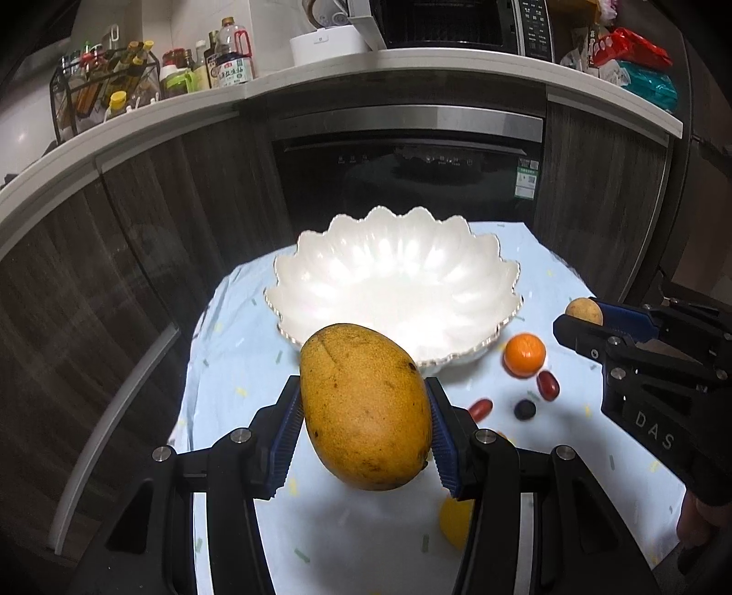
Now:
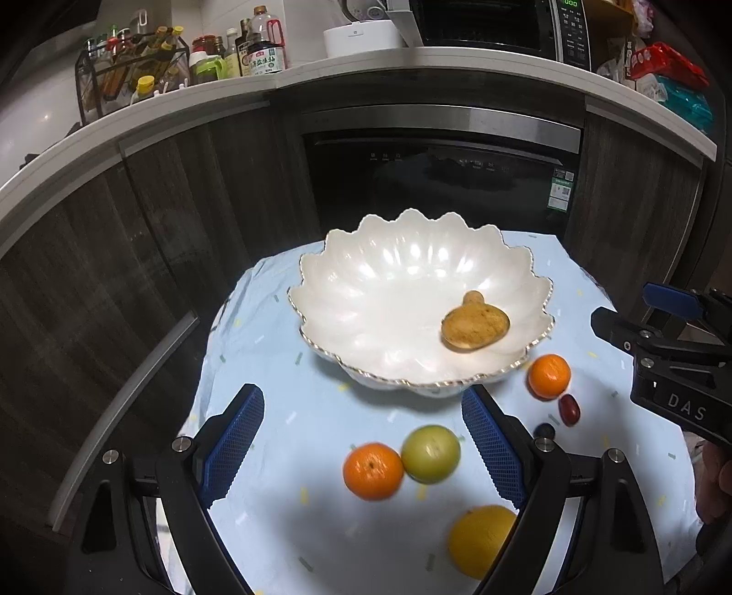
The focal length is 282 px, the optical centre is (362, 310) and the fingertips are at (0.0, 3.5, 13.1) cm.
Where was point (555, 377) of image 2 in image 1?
[529, 354]
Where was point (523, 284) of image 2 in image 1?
[491, 269]
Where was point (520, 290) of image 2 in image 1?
[489, 275]
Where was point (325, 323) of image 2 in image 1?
[302, 320]
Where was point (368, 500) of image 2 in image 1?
[354, 487]
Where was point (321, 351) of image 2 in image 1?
[299, 345]
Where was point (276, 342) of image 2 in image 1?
[256, 342]
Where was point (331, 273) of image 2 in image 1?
[304, 273]
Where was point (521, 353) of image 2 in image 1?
[492, 332]
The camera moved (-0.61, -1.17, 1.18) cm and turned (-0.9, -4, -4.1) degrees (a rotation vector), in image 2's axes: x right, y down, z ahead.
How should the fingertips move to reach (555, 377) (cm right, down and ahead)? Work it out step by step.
In image 1: (529, 354)
Lens distortion: too large to triangulate
Estimated depth ≈ 21.3 cm
Right of the camera ≈ 18.0 cm
Down from the camera ≈ 6.2 cm
Offset = (right, down, depth) − fingertips = (18.0, 6.2, 21.3) − (0.0, 3.5, 13.1) = (18.0, 2.7, 8.2) cm
Is that point where the fingertips would close? no
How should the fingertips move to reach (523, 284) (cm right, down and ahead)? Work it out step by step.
In image 1: (491, 269)
Lens distortion: too large to triangulate
Estimated depth ≈ 29.2 cm
Right of the camera ≈ 19.0 cm
Down from the camera ≈ -3.1 cm
Offset = (right, down, depth) − fingertips = (19.0, -3.1, 29.2) − (0.0, 3.5, 13.1) = (19.0, -6.6, 16.1) cm
Is that point where the fingertips would close? no
